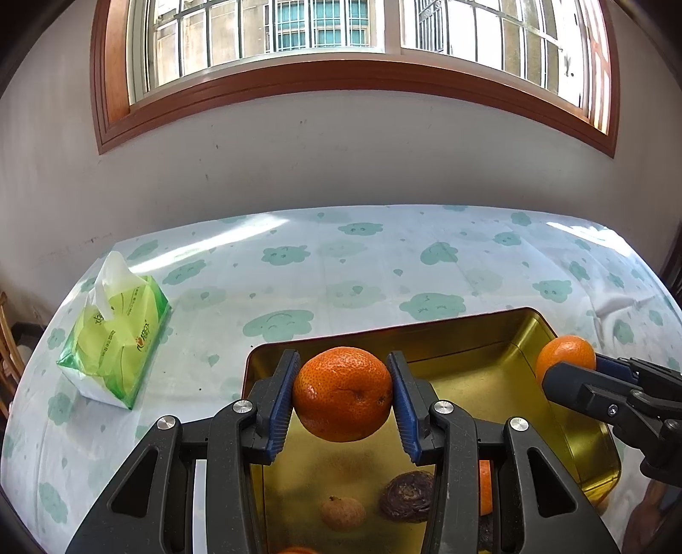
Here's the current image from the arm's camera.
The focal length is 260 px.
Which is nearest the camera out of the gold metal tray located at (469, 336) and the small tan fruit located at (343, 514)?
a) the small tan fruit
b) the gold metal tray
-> a
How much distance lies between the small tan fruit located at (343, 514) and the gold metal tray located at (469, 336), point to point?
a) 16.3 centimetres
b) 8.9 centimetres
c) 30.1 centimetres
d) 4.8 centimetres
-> a
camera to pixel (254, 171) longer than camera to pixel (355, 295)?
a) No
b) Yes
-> b
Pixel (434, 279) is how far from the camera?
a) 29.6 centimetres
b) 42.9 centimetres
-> a
